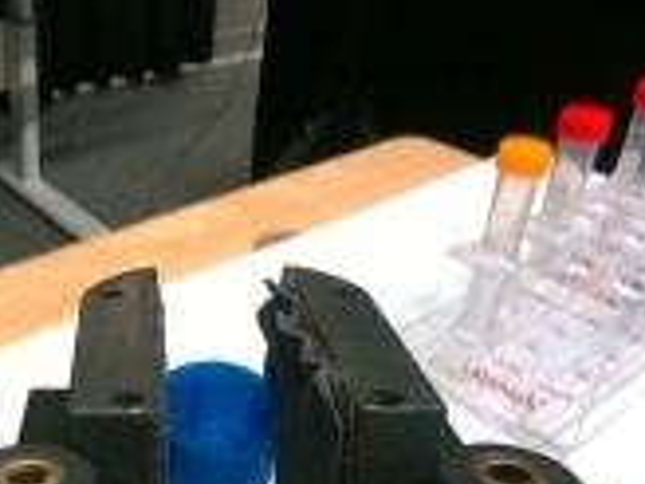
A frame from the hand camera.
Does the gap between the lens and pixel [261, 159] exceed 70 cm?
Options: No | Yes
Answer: Yes
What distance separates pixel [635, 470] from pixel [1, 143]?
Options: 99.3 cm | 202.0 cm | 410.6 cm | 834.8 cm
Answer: 202.0 cm
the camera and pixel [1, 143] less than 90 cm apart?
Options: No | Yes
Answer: No
